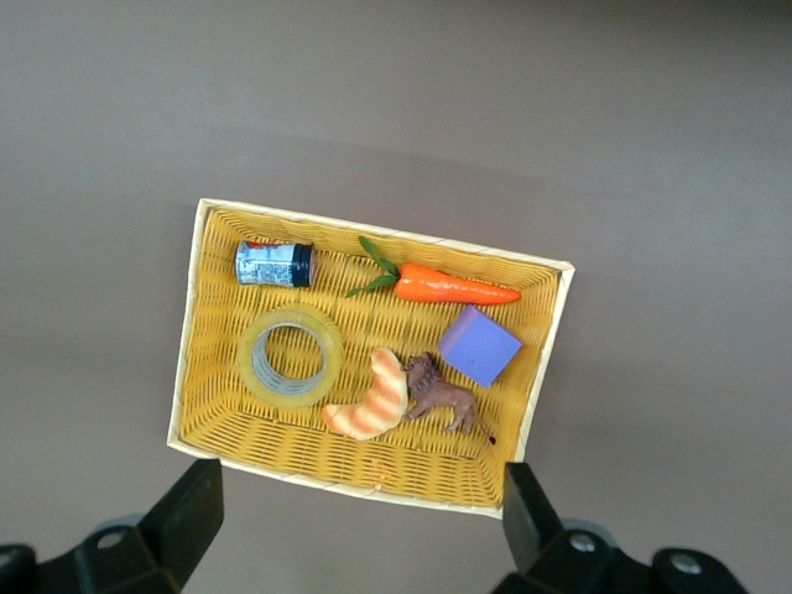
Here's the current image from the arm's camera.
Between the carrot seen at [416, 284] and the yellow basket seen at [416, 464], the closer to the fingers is the carrot.
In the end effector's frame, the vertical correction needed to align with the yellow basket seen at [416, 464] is 18 cm down.
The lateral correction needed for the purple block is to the right.
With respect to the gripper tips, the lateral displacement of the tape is 12 cm to the left.
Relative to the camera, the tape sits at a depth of 53 cm.
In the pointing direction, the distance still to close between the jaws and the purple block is 33 cm.
